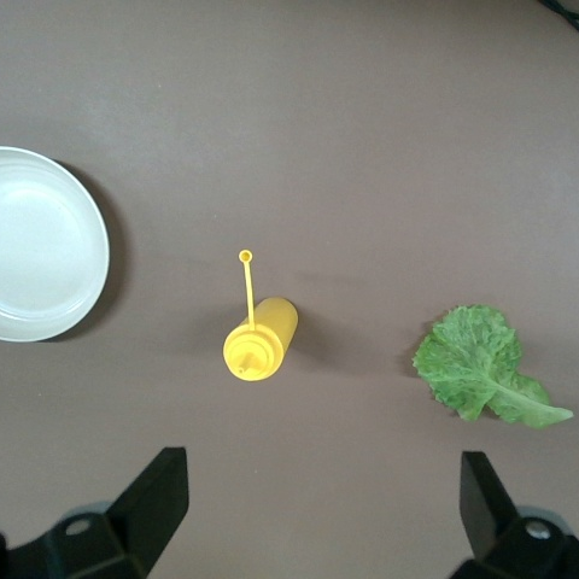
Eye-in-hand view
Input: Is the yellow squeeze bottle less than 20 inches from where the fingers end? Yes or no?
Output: Yes.
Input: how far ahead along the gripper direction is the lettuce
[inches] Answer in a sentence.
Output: The lettuce is 13 inches ahead.
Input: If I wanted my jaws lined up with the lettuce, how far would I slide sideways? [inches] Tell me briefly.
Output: 5 inches to the right, roughly.
